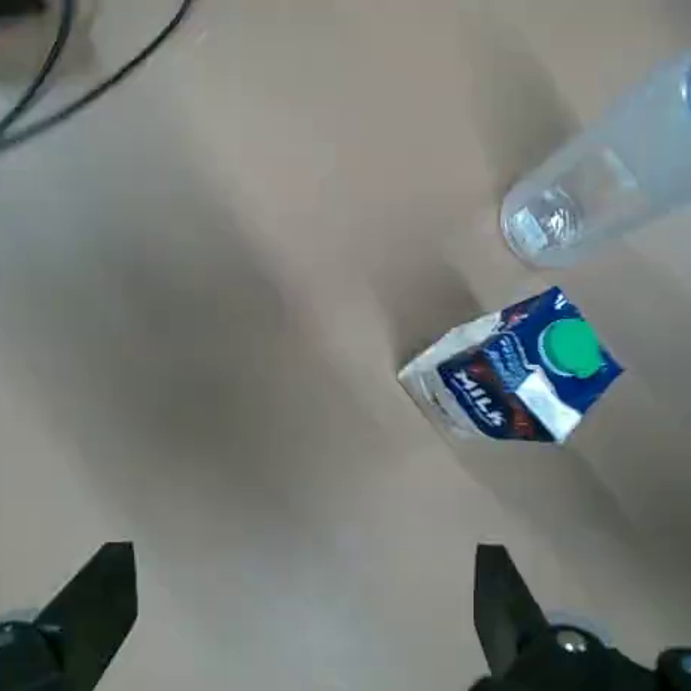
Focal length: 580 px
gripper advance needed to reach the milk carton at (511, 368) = 18 cm
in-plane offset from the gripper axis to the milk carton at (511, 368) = right: 10 cm; up: 3 cm
